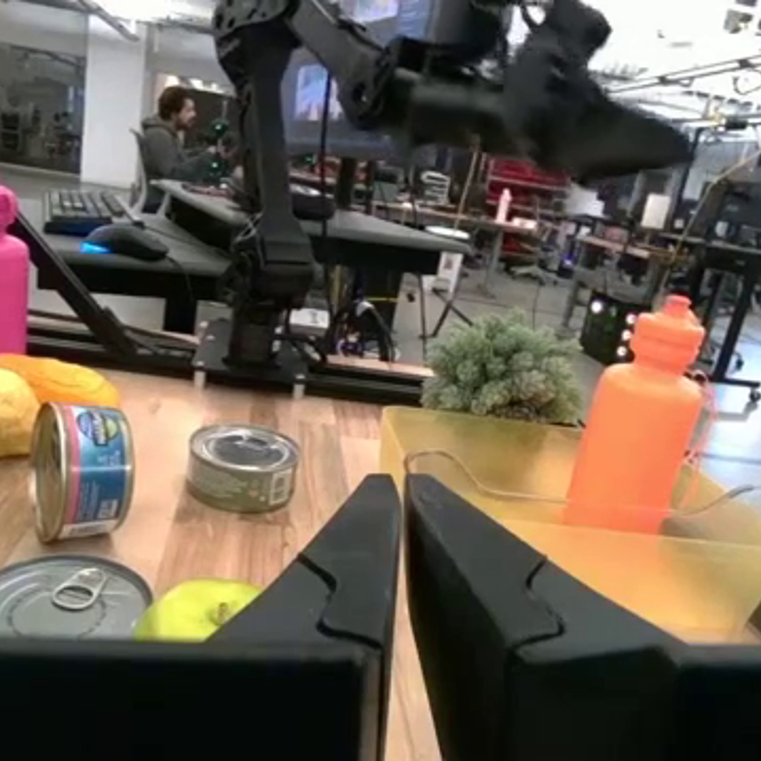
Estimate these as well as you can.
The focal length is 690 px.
1. Turned a quarter turn counterclockwise, would the green apple sit above the matte orange bottle at (x=645, y=402) in the picture?
No
2. If you had to nudge the green apple into the gripper's reach, which direction, left or right, in the camera frame would you nudge it?
Right
